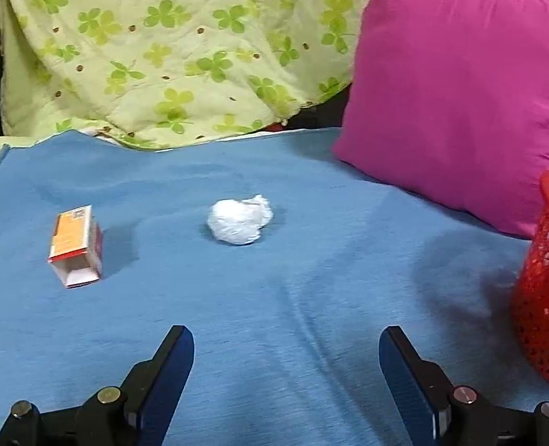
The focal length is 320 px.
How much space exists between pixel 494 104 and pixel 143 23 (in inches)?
34.46

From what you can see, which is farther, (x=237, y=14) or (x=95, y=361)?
(x=237, y=14)

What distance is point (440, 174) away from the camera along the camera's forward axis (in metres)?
0.399

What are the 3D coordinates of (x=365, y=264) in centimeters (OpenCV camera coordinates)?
(9.7, 4.4, 33.2)

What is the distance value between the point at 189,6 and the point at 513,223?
0.941 meters

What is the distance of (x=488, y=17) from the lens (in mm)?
288

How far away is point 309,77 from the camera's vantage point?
809 millimetres

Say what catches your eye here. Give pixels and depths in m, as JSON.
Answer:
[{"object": "pink pillow", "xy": [467, 108], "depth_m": 0.338}, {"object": "green clover quilt", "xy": [199, 8], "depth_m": 0.766}, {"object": "small orange-and-white box", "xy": [75, 246], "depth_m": 0.294}, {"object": "blue blanket", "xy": [284, 306], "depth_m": 0.283}, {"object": "crumpled white paper", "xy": [240, 220], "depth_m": 0.340}]

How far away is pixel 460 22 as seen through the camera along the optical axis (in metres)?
0.316

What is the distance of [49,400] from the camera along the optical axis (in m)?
0.194

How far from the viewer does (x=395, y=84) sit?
1.338 feet

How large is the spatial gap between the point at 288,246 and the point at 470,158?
0.855 feet

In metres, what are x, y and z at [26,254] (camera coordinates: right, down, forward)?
(-0.354, 0.036, 0.356)

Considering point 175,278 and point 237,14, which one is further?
point 237,14

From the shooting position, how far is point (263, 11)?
2.573ft

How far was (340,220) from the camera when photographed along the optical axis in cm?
40.1

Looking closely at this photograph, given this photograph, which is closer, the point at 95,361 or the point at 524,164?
the point at 95,361

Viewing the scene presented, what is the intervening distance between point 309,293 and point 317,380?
3.61 inches
